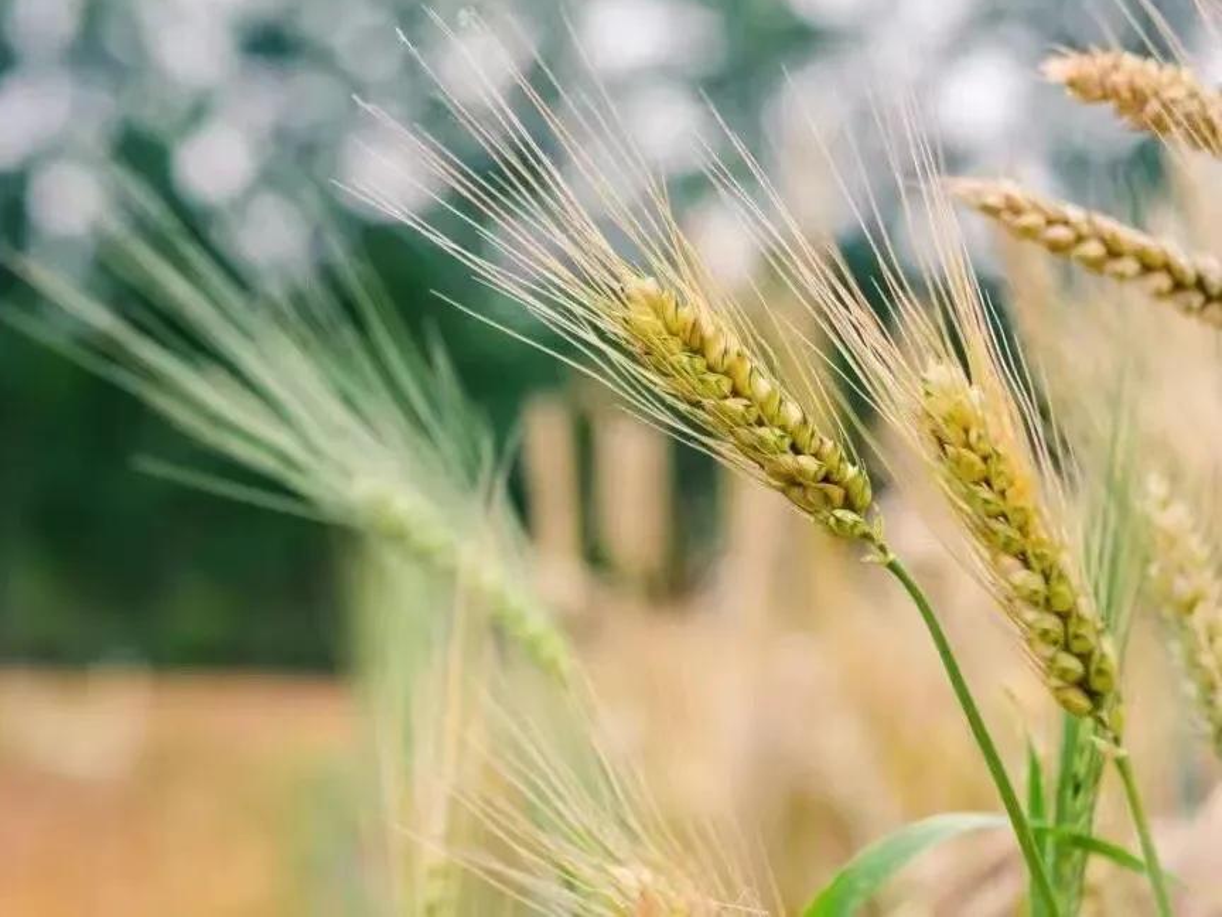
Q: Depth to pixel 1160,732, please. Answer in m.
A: 0.854m
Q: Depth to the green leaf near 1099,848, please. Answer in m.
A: 0.570m
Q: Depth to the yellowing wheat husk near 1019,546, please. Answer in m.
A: 0.518m
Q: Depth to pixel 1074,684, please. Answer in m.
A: 0.523m
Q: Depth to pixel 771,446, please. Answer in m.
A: 0.515m
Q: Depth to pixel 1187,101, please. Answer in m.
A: 0.532m
